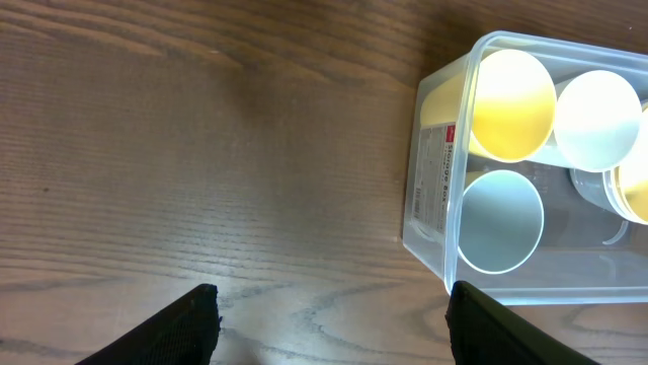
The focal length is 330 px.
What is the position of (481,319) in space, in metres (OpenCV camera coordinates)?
(0.035, 0.031, 0.076)

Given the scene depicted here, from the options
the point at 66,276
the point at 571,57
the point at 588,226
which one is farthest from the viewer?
the point at 588,226

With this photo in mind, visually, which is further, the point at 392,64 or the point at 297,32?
the point at 392,64

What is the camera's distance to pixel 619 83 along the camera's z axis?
24.2 centimetres

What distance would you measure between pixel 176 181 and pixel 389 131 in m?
0.189

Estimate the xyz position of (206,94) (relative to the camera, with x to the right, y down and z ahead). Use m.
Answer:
(-0.100, -0.075, 0.264)

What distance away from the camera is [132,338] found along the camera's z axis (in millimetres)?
63

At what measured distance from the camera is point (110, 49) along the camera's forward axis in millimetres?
245

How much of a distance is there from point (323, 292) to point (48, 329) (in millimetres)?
223

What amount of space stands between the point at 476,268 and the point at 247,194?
0.188 meters

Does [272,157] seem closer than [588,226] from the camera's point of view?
Yes

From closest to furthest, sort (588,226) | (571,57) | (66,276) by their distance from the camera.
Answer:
(571,57)
(66,276)
(588,226)

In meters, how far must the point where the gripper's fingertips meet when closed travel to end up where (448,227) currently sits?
0.134

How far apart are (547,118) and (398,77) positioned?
0.412ft

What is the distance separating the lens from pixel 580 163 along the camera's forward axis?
0.250 metres

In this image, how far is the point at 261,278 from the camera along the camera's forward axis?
0.962 feet

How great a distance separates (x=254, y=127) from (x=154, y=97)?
0.079 meters

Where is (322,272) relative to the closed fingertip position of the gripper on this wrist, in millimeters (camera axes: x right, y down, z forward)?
(-6, 44, 210)

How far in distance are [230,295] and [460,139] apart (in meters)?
0.226

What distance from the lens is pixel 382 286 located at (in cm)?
32.2

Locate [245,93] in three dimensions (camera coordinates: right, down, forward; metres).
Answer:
(-0.070, -0.078, 0.271)

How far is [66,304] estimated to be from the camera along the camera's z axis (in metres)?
0.259

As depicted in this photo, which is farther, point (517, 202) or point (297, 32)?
point (297, 32)

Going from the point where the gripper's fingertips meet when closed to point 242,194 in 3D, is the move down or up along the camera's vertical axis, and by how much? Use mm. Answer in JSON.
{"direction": "up", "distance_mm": 29}

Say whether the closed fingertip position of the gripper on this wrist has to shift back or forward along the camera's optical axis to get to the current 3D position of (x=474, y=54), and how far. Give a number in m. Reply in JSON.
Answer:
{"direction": "forward", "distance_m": 0.106}

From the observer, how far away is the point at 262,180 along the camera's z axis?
283 millimetres

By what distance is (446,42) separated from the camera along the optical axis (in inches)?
12.08
